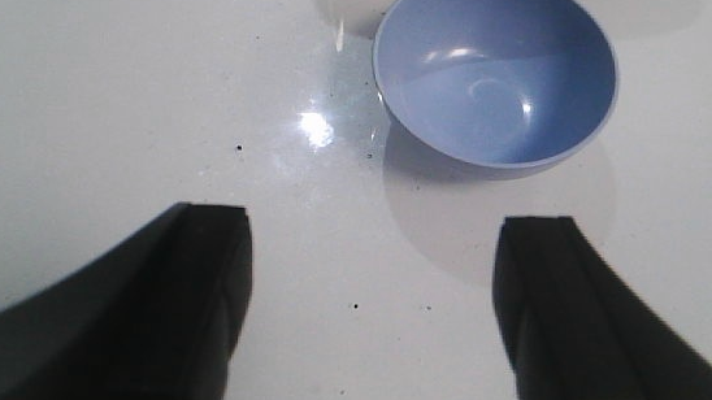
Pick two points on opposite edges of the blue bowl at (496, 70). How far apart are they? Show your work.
True size ~ 13.2 cm
Edges: (378, 30), (611, 107)
Apparent size = sqrt((611 - 378)**2 + (107 - 30)**2) = 245 px
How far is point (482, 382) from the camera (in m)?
0.314
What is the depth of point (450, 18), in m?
0.399
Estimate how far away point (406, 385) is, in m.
0.313
